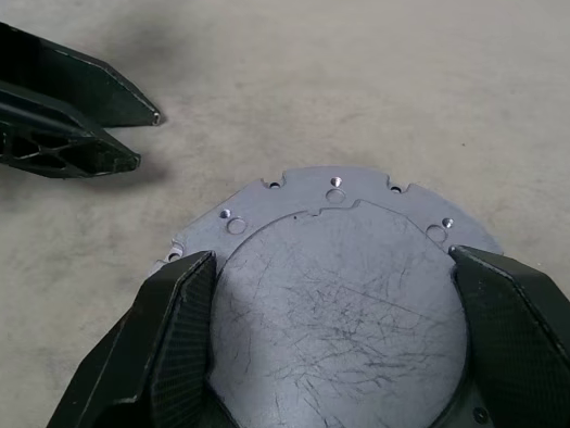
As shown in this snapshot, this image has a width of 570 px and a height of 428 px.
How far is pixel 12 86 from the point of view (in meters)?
0.132

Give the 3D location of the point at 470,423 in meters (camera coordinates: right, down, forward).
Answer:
(0.036, 0.040, 0.082)

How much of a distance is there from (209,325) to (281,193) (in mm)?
39

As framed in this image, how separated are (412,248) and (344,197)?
0.022 metres

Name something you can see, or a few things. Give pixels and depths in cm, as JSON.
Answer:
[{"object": "round grey metal lid", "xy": [336, 303], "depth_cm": 9.4}]

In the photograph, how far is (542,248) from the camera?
5.67 inches

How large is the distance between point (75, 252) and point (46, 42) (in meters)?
0.084

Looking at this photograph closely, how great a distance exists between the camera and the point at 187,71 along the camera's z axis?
0.682 ft

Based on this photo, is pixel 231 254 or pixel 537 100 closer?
pixel 231 254

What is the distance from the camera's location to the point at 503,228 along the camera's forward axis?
5.91 inches

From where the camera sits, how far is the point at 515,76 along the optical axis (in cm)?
19.9

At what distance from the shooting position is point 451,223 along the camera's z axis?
0.109 m

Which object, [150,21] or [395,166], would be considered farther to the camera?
[150,21]

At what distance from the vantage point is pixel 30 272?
14.4 centimetres

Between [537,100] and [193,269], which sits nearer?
[193,269]

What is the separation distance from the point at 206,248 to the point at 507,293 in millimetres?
67

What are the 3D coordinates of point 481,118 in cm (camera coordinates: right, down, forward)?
(8.4, -4.1, 18.4)

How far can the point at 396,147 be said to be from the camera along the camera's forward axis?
0.578ft
